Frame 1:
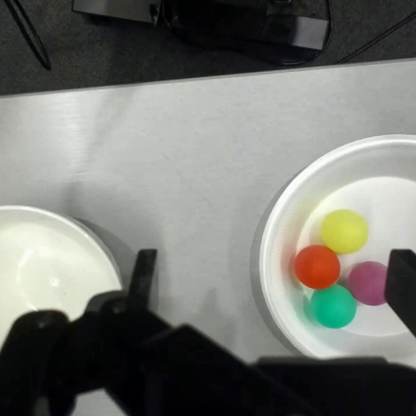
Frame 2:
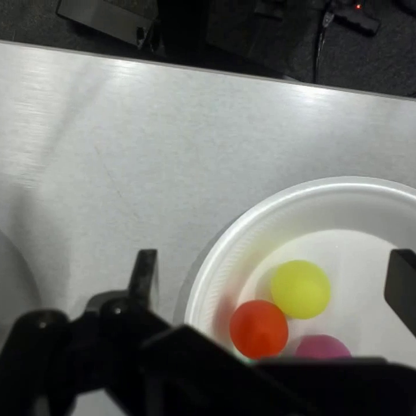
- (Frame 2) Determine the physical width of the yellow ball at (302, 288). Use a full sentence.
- The yellow ball at (302, 288) is roughly 0.039 metres across.
